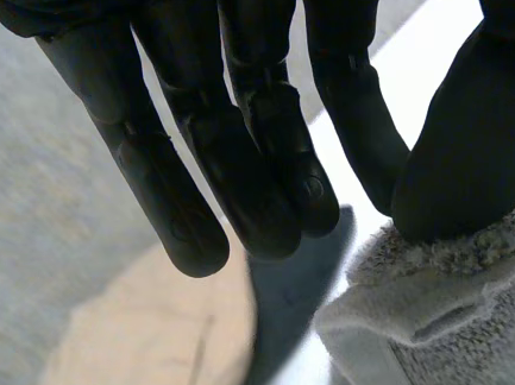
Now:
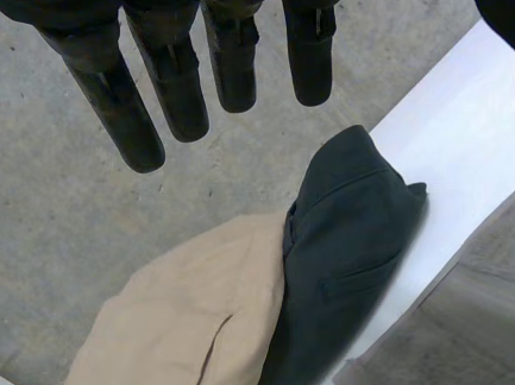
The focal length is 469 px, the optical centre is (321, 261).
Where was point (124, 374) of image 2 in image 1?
[124, 371]
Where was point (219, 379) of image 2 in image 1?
[223, 367]
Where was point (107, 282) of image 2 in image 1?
[49, 289]
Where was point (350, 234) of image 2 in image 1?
[303, 250]
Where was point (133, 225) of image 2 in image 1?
[74, 233]
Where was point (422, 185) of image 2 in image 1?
[350, 207]
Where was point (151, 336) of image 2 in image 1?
[144, 339]
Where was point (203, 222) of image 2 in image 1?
[142, 229]
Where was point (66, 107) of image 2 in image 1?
[3, 122]
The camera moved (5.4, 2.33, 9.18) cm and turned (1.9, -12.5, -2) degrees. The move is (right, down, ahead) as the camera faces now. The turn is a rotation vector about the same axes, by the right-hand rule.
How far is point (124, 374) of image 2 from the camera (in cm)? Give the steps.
In image 1: (124, 371)
Lens distortion: small
With the camera's turn undone = (124, 371) rotated by (-1.9, 12.5, 2) degrees = (231, 375)
Shift in x = 231 - 124 = 107 px
Pixels from centre = 231 - 321 = -90 px
Depth = (focal length × move right - pixels from centre × move ahead) / shift = (469 × 5.4 - (-90) × 9.18) / 107 = (2532.6 - (-826.2)) / 107 = 3358.8 / 107 = 31.4 cm
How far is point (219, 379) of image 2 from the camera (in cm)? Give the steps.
In image 1: (223, 367)
Lens distortion: small
With the camera's turn undone = (223, 367) rotated by (-1.9, 12.5, 2) degrees = (323, 379)
Shift in x = 323 - 219 = 104 px
Pixels from centre = 323 - 321 = 2 px
Depth = (focal length × move right - pixels from centre × move ahead) / shift = (469 × 5.4 - 2 × 9.18) / 104 = (2532.6 - 18.36) / 104 = 2514.24 / 104 = 24.2 cm
